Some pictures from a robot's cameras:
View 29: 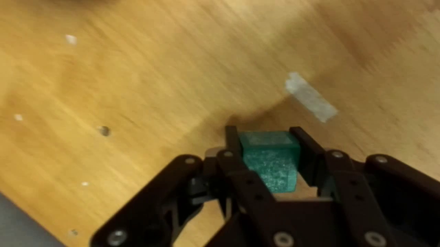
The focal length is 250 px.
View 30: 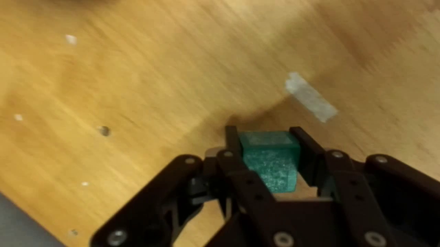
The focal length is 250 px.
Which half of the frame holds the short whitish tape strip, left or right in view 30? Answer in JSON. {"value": "right"}
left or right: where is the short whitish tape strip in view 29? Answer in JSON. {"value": "right"}
